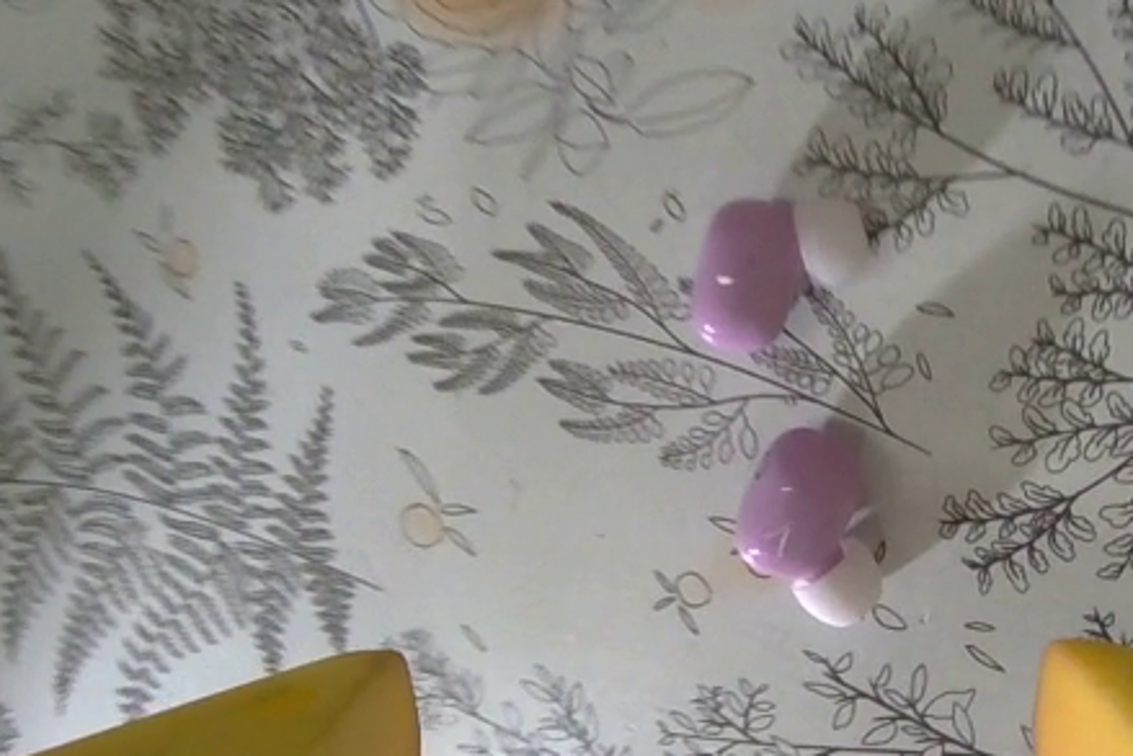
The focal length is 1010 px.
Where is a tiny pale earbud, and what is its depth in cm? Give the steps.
Location: (806, 494)
Edges: (787, 433), (818, 619)
Size in pixels = √((818 - 787)² + (619 - 433)²) = 189 px
True size ≈ 2.6 cm
Depth = focal length · true size / size in pixels = 1010 · 2.6 / 189 = 13.9 cm
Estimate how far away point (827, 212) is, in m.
0.135
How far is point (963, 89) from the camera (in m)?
0.136
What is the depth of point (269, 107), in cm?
18.4
